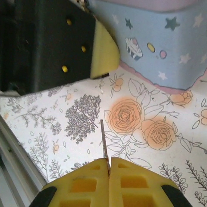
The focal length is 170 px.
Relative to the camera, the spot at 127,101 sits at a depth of 0.181 metres.
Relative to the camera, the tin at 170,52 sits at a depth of 0.091 metres.
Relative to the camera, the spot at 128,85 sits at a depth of 0.189 metres.
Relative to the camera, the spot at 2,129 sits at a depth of 0.321 metres.
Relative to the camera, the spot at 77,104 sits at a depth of 0.225 metres.
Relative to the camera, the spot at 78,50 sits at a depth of 0.100 metres.
